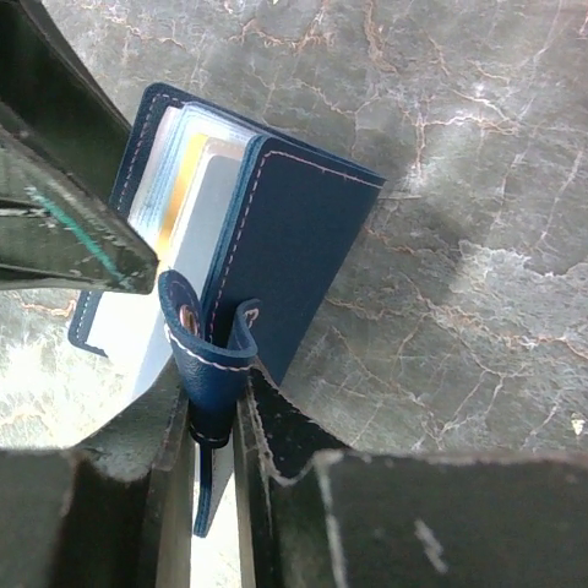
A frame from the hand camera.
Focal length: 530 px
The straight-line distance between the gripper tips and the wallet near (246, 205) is 0.048 m.
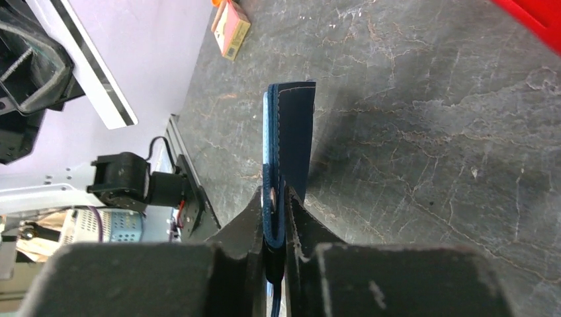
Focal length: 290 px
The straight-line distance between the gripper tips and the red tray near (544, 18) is 0.134 m.
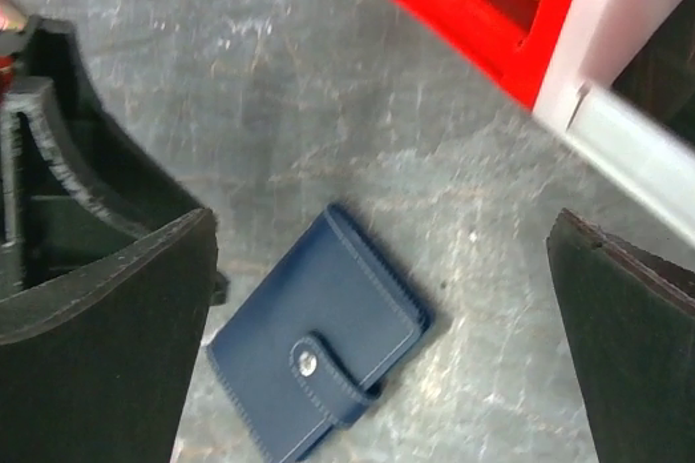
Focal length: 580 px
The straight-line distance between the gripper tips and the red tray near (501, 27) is 0.100 m.
